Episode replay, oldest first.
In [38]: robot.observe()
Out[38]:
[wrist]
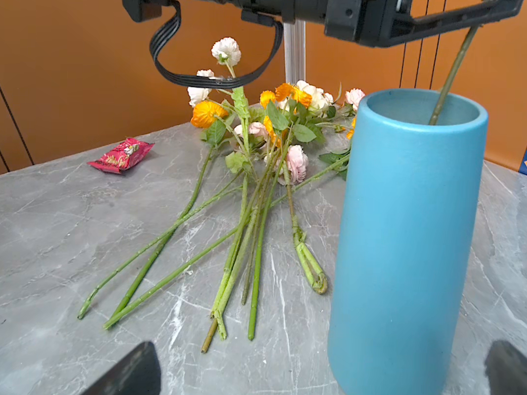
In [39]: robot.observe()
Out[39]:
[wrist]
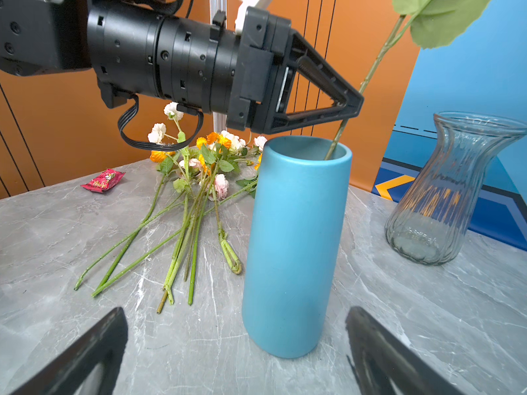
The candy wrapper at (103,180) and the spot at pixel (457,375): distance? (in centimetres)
68.9 cm
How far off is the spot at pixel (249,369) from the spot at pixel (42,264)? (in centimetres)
35.2 cm
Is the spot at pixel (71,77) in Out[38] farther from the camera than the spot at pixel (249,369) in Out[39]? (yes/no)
Yes
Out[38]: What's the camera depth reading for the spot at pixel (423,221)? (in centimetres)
16.4 cm
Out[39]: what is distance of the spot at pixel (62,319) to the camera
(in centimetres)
25.6 cm
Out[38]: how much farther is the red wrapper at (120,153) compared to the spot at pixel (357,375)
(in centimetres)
36.6 cm
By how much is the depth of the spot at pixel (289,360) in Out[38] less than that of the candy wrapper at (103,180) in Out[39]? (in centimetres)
20.7 cm
